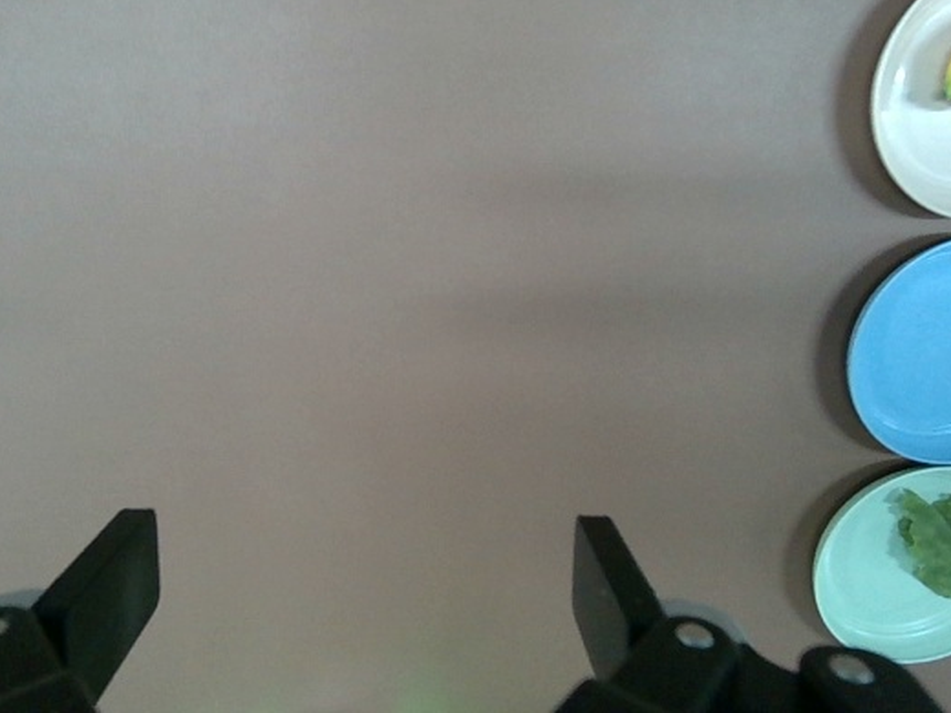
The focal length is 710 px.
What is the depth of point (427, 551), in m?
0.621
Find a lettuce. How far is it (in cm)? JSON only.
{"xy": [944, 531], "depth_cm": 61.5}
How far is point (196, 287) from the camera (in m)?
0.558
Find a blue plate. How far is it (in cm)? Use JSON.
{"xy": [920, 346], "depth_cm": 58.4}
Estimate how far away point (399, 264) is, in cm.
55.9
